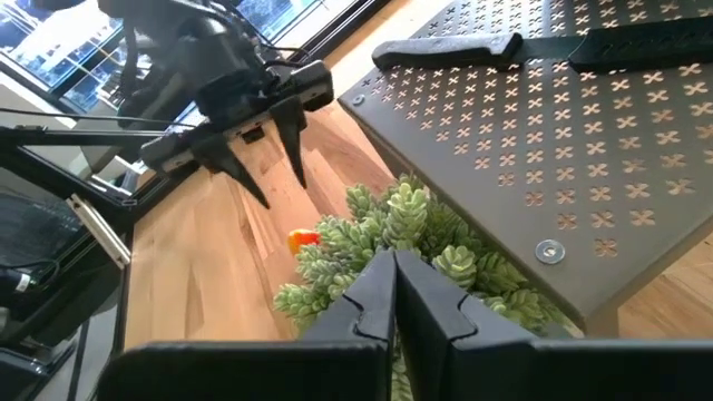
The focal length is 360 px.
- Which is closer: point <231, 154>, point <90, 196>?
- Looks like point <231, 154>.
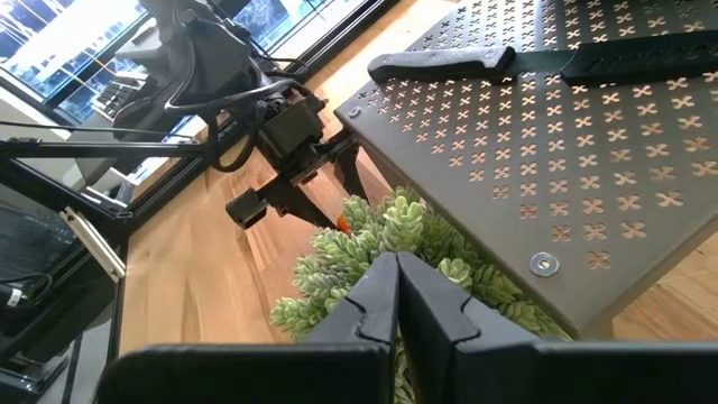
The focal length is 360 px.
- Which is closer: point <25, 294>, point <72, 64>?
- Looks like point <25, 294>.
